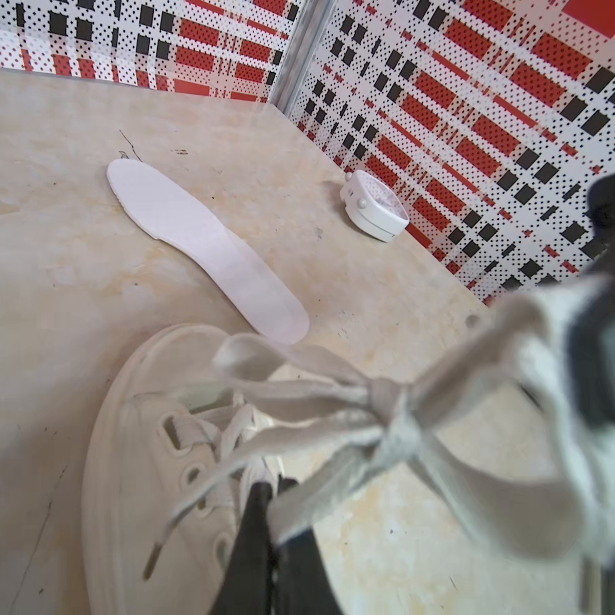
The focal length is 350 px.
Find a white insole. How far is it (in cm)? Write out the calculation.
Location: (162, 208)
Endpoints: (112, 162), (304, 334)
Apparent span = sqrt((304 - 112)^2 + (334 - 162)^2) = 258 px
Real span: about 23.7 cm
Depth = focal length * real span / apparent span = 350 * 23.7 / 258 = 32.2 cm
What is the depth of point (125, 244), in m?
0.292
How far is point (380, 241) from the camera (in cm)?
49.8
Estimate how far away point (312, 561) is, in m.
0.066
